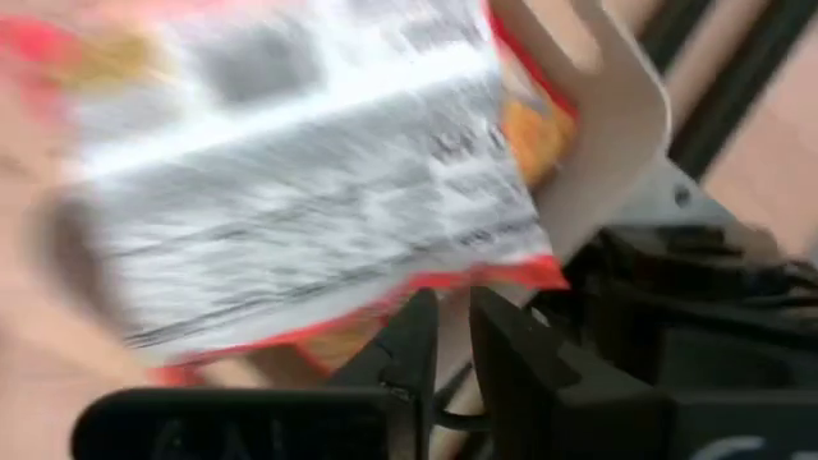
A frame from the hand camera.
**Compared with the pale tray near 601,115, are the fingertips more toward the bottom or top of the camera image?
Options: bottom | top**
bottom

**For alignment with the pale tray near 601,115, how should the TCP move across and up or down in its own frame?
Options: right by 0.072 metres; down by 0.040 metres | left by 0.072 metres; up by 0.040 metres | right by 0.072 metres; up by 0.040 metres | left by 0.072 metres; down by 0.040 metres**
right by 0.072 metres; up by 0.040 metres

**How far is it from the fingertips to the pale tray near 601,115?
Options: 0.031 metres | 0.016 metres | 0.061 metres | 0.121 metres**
0.121 metres

